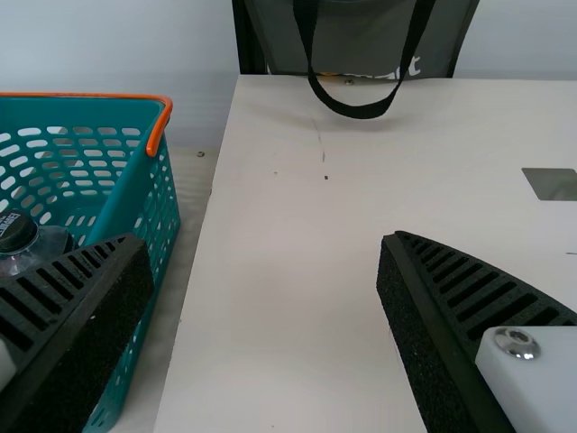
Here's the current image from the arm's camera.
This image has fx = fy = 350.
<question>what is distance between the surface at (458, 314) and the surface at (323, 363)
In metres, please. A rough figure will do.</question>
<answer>approx. 0.21m</answer>
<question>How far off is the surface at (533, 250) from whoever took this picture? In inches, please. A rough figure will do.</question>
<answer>approx. 13in</answer>
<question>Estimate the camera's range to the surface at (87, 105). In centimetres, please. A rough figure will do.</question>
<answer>approx. 44cm</answer>
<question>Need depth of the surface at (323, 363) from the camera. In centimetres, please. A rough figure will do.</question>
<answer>approx. 27cm</answer>
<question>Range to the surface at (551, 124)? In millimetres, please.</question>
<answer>approx. 463mm</answer>
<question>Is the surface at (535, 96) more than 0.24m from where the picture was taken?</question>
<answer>yes</answer>
